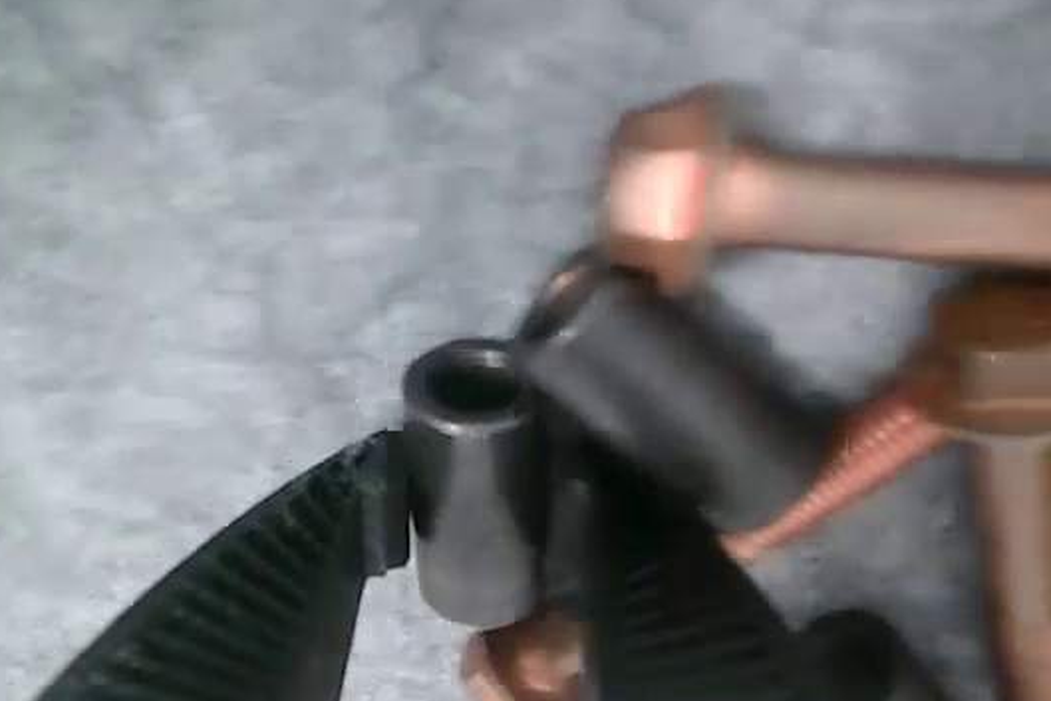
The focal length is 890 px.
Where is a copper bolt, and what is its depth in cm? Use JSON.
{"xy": [692, 189], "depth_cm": 8.1}
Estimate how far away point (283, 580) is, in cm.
9.8
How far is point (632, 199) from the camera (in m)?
0.083
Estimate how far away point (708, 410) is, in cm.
9.5
